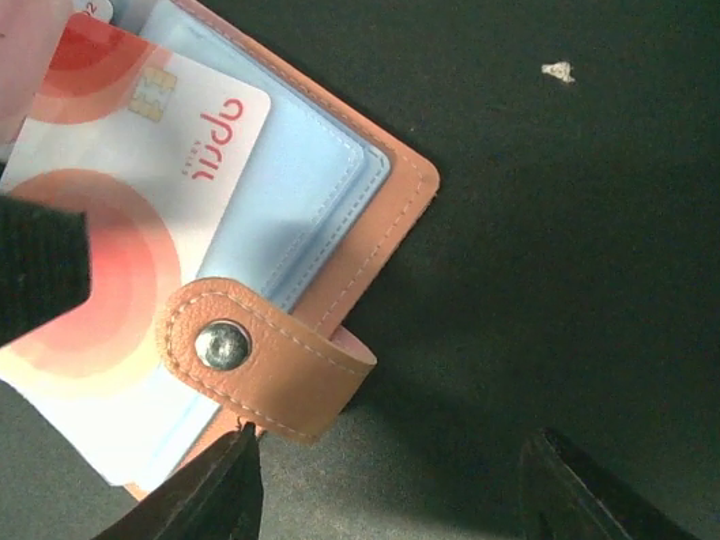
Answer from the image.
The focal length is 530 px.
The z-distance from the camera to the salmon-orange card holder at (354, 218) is 4.5 in.
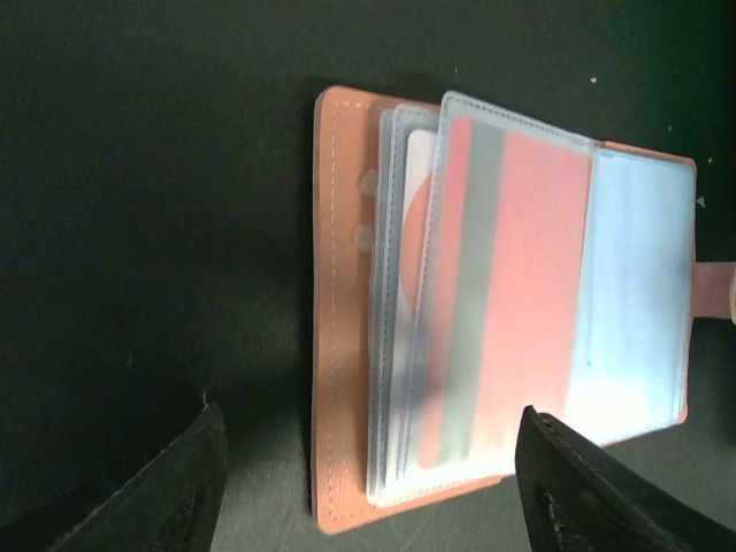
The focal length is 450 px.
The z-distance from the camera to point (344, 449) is 4.3 in.
